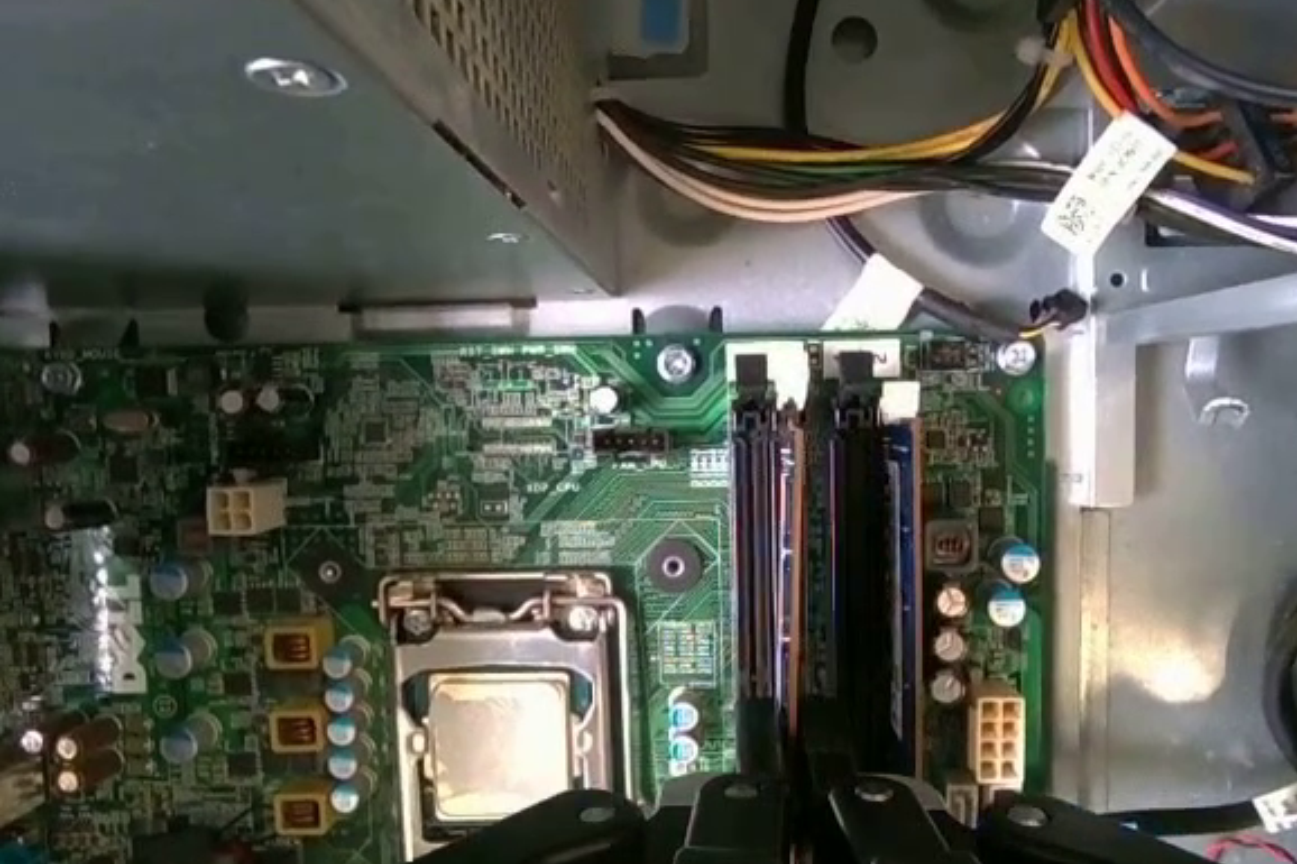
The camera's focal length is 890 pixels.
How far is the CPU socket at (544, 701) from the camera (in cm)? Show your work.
Actual size ≈ 5.0 cm
Endpoints: (394, 718), (626, 692)
Apparent size = √((626 - 394)² + (718 - 692)²) = 233 px
Depth = focal length · actual size / apparent size = 890 · 5.0 / 233 = 19.1 cm
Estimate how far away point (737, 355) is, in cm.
17.5
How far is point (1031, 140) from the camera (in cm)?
18.9
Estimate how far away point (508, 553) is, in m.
0.192
